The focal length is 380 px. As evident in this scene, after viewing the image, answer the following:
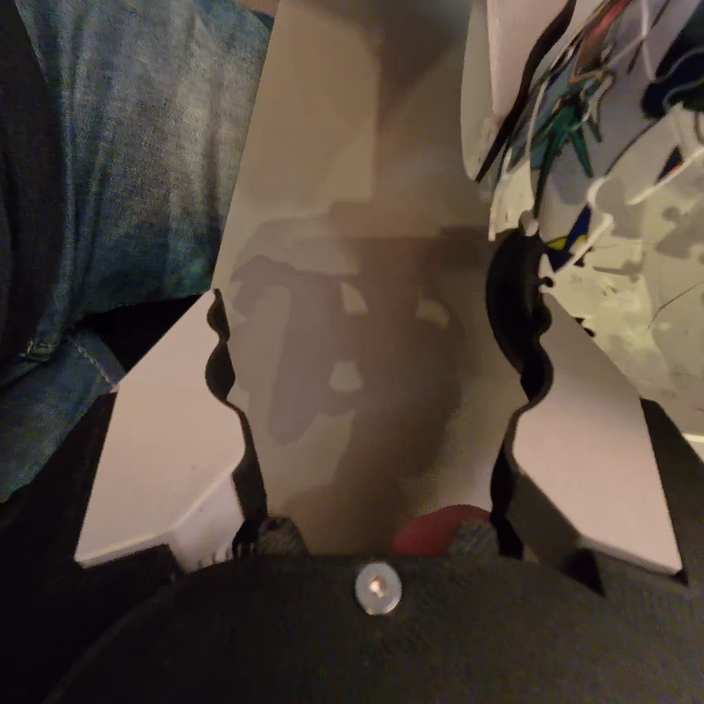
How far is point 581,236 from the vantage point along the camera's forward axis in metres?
0.07

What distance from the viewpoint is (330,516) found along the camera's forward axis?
0.15 meters

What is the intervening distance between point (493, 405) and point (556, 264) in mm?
88

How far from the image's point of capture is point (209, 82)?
0.22 metres

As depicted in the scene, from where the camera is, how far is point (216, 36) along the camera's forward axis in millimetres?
217

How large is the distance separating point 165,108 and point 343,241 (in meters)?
0.14

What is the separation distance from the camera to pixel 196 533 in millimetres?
67

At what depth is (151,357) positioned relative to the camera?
9.8 cm

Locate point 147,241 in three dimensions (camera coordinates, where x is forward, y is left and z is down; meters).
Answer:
(0.241, 0.125, -0.070)

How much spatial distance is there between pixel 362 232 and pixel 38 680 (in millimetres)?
154

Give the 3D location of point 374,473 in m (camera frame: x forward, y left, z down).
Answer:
(0.151, -0.009, 0.046)

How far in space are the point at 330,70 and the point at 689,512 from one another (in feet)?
0.71

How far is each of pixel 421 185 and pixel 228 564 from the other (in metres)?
0.16

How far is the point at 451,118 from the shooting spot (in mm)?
175

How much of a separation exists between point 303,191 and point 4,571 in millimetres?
155

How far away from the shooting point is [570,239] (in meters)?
0.07

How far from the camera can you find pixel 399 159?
17.3cm

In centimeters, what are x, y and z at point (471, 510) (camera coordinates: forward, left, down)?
(14.3, -4.5, 5.8)
